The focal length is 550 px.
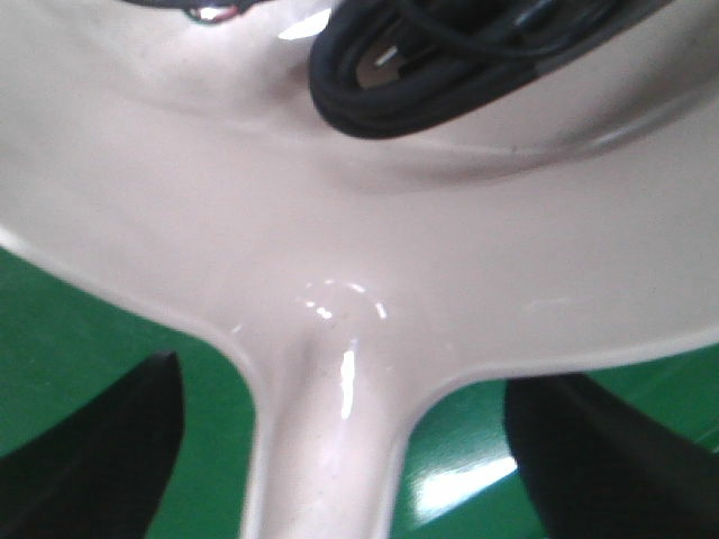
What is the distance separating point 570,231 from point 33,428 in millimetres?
217

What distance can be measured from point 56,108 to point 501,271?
0.10 metres

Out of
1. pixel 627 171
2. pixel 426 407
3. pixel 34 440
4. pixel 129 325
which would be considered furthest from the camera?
pixel 129 325

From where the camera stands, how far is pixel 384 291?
0.12m

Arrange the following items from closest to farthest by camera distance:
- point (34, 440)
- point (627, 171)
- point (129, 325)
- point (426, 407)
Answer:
point (34, 440)
point (426, 407)
point (627, 171)
point (129, 325)

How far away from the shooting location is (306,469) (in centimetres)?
10.7

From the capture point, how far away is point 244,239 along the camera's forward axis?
4.91 inches

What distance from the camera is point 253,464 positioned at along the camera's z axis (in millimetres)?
214

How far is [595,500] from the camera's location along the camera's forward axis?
0.269 ft

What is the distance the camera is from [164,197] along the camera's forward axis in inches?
4.64

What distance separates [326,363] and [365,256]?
0.096ft

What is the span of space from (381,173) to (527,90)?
43 millimetres

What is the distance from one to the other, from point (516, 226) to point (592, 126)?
0.04 m

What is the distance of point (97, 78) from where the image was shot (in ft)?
0.46

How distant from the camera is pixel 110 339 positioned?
0.20 meters

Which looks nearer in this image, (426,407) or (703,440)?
(426,407)

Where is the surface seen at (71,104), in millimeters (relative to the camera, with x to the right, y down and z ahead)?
(-65, -33, 133)

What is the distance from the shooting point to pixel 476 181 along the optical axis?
153 millimetres

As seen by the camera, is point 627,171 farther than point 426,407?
Yes

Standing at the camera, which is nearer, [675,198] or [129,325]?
[675,198]

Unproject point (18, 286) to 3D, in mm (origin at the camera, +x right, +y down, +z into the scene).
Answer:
(-109, 14, 188)

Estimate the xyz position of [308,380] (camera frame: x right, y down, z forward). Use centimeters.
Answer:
(-0.7, 2.6, 10.7)

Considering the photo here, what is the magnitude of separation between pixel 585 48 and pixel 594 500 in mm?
83
